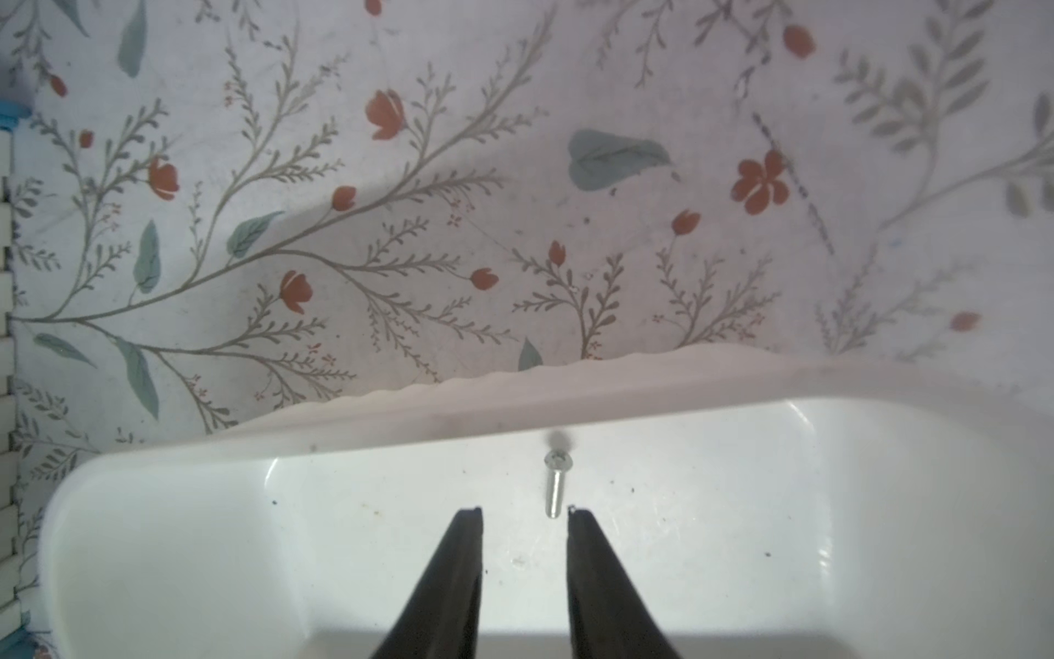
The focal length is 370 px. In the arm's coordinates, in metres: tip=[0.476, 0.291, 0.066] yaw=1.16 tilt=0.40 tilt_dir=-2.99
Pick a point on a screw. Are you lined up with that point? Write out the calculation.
Screw: at (558, 461)
Spot straight below the gripper: (549, 457)
Offset right in the picture ≈ 0.003 m
Offset up in the picture ≈ -0.001 m
Picture right, in the arm's axes = (cos(yaw), sin(yaw)) = (cos(1.16), sin(1.16)) = (0.399, 0.917)
Picture up, in the arm's axes = (-sin(yaw), cos(yaw)) = (-0.917, 0.399)
Move = offset right × picture right + offset up × picture up = 0.003 × (0.399, 0.917) + (-0.001) × (-0.917, 0.399) = (0.002, 0.002) m
Target = tip + move = (0.476, 0.291) + (0.002, 0.002) = (0.478, 0.293) m
Distance to move = √(0.002² + 0.002²) = 0.003 m
Lined up (within 0.02 m)? 0.003 < 0.02, so yes
